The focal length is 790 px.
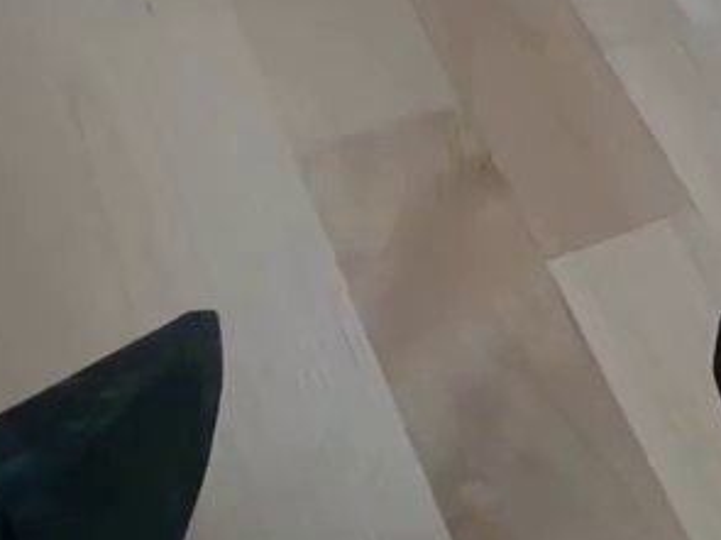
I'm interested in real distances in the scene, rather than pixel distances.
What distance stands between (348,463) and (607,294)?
0.074 m

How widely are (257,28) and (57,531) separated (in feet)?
0.542

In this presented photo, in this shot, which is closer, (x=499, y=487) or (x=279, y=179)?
(x=499, y=487)

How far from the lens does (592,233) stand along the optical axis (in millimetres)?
197

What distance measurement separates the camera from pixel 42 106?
7.55 inches

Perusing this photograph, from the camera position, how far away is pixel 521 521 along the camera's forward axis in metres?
0.165

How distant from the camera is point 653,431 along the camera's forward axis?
17.7cm

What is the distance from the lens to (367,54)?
0.211 m

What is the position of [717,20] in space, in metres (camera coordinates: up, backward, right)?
(0.076, -0.234, 0.108)

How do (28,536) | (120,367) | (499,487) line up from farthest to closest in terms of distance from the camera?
(499,487) → (120,367) → (28,536)

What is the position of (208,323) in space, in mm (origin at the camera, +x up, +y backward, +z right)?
(-7, -106, -20)

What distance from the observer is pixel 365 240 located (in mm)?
188

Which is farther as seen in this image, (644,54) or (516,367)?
(644,54)

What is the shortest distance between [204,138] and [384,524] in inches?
3.86

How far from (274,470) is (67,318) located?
0.054 metres

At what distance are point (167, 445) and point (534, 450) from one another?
10.3 cm

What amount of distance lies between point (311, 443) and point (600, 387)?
0.066 metres

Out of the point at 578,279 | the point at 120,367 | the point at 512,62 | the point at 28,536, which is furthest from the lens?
the point at 512,62

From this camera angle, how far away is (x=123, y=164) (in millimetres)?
188

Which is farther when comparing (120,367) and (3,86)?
(3,86)

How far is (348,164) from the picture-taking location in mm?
196

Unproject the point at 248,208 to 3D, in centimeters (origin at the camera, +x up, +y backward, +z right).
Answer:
(1.4, -18.7, -2.6)

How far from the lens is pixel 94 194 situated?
184 mm
